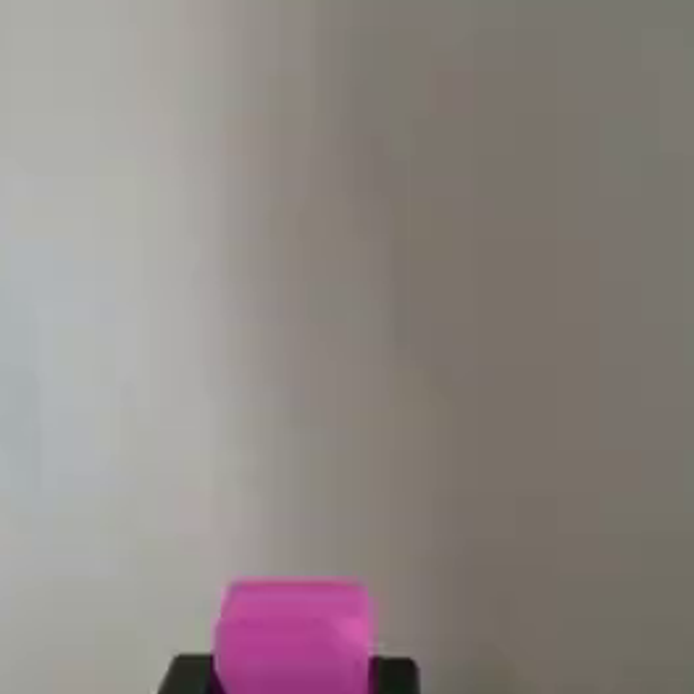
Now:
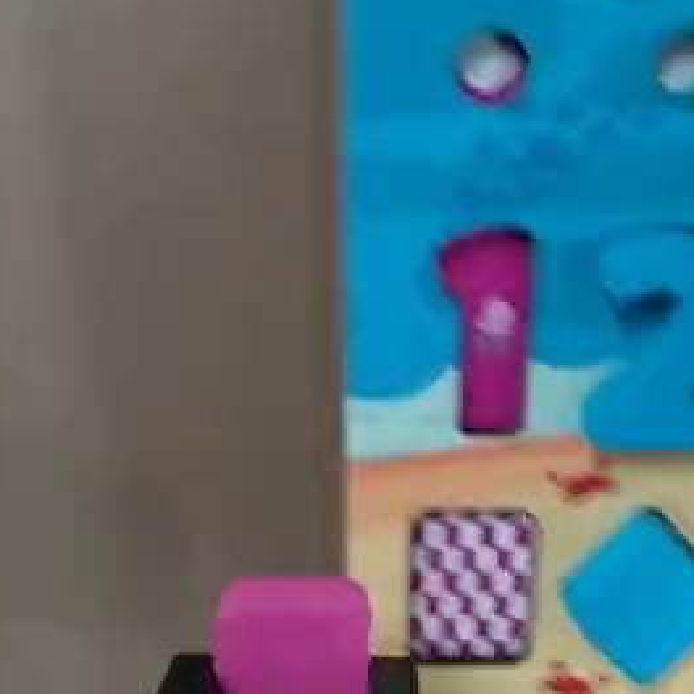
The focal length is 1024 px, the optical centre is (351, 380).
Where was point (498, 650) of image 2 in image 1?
out of view
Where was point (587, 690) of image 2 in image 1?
out of view
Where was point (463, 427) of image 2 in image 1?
out of view
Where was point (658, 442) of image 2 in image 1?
out of view
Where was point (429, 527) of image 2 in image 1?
out of view
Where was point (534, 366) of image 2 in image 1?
out of view
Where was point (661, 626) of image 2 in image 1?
out of view
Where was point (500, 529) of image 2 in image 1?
out of view
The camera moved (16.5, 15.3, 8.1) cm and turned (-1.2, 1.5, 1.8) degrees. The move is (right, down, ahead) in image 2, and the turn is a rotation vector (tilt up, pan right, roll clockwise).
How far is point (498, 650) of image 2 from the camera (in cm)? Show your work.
Match in image 1: out of view, so can't triangulate
Depth ≈ 21.0 cm
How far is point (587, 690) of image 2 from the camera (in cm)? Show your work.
Match in image 1: out of view, so can't triangulate
Depth ≈ 21.3 cm
